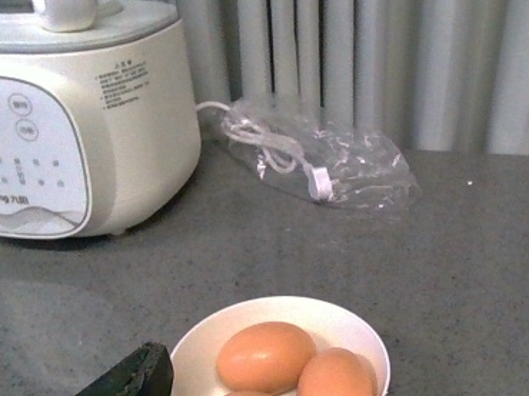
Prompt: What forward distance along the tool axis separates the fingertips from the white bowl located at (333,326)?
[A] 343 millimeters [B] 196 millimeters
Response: B

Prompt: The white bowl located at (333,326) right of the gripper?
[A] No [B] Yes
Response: A

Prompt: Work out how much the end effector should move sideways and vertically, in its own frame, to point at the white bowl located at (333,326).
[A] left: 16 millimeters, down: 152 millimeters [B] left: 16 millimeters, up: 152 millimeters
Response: A

